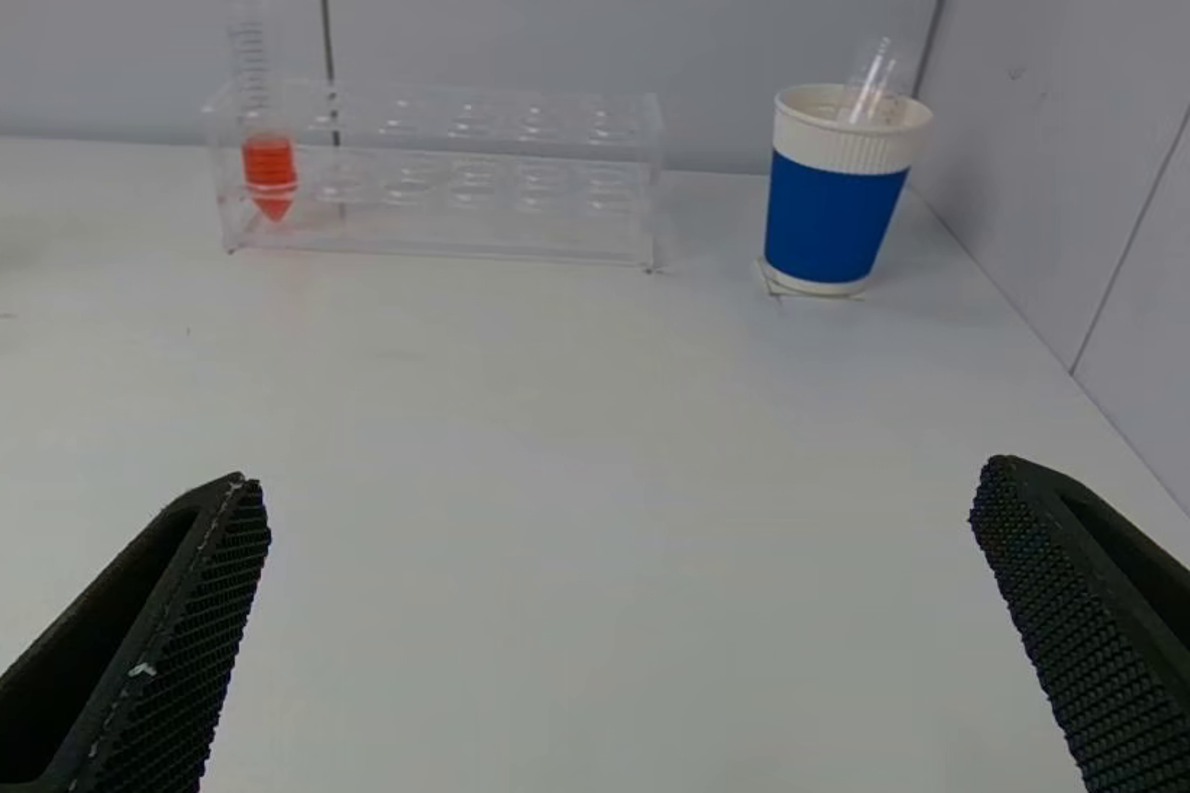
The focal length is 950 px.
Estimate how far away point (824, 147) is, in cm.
45.2
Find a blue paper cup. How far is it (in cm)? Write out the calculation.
Pixel: (839, 164)
Opposite edges: (838, 294), (852, 127)
Size in the image = √((852 - 838)² + (294 - 127)²) = 168 px
True size ≈ 8.7 cm
Distance from the camera = focal length × true size / size in the image = 950 × 8.7 / 168 = 49.2 cm
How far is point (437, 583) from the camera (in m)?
0.315
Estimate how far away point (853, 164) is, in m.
0.452
